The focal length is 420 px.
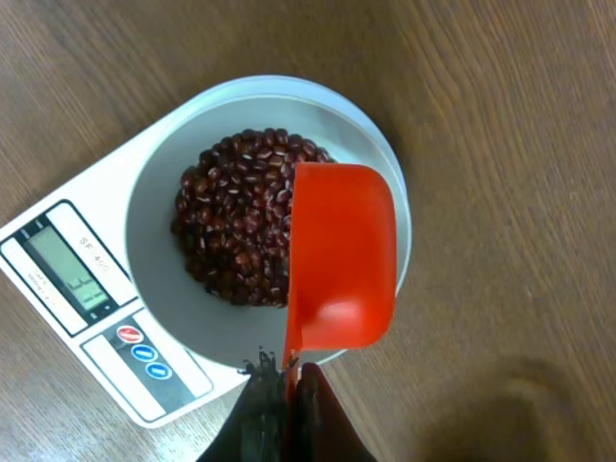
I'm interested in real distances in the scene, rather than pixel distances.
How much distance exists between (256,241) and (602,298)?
25.8cm

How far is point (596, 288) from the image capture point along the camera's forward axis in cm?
29.9

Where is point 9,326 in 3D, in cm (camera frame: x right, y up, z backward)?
(-18.8, -6.0, -25.4)

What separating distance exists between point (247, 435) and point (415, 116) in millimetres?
231

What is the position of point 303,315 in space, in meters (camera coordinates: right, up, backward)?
(-0.001, -0.022, -0.109)

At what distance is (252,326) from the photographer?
0.213 m

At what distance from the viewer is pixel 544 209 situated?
28.1cm

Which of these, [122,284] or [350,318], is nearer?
[350,318]

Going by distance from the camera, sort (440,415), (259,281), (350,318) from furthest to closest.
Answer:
(440,415) → (259,281) → (350,318)

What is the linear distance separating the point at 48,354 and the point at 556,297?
1.132ft

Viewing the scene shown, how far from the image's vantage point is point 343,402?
29.3 centimetres

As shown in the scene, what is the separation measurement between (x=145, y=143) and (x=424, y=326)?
212 mm

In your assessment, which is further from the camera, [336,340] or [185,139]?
[185,139]

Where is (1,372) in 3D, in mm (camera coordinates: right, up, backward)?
(-197, -92, -260)

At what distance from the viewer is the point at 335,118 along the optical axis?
0.172m

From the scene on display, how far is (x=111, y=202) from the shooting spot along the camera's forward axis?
0.221 metres

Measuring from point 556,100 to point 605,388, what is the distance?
218mm

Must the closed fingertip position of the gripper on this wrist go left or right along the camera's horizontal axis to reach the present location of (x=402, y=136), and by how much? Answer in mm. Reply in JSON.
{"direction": "right", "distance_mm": 61}

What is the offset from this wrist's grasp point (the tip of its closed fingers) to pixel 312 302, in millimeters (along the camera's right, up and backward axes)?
(5, 16, -13)

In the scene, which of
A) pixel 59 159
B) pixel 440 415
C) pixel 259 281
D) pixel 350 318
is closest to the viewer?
pixel 350 318

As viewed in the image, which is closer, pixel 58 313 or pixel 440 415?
pixel 58 313

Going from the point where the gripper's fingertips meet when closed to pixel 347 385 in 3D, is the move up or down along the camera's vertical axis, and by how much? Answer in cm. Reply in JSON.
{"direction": "down", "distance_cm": 7.3}

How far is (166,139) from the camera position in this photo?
0.522ft

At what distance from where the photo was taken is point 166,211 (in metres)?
0.199

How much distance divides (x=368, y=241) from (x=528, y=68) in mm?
216

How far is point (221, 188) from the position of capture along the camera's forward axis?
202 mm

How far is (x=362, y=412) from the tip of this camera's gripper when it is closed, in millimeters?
227
